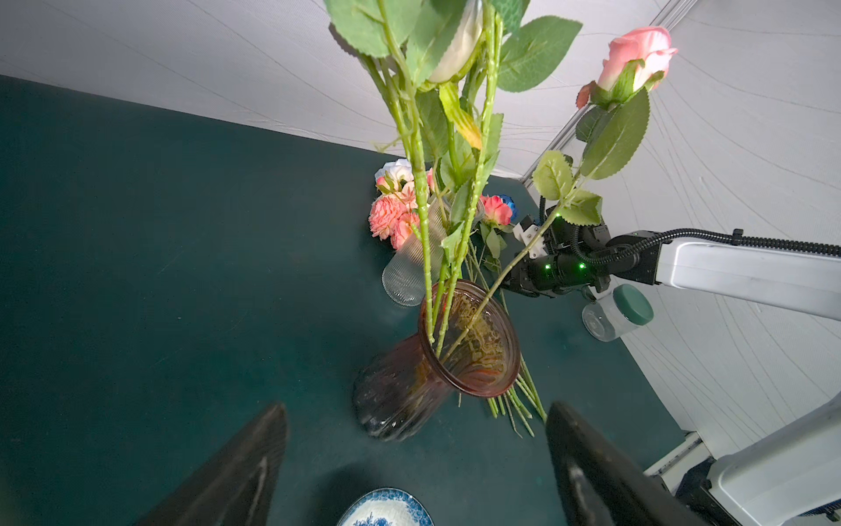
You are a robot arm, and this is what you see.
Straight-line distance, gripper fingertips to the blue-and-white bowl at [386, 506]? -> ~28.7cm
How far ahead of your fingertips is the vase at [407, 382], counting only the way the gripper faces? -> ~14.0cm
Left of the end effector or right of it, where's the coral bloom at [386, 209]? -> left
How far past the fingertips, in the pointing direction, is the coral bloom at [386, 209]? -> ~41.5cm
What's the left-right separation from the fingertips to the vase at [407, 382]? -> left 0.8cm
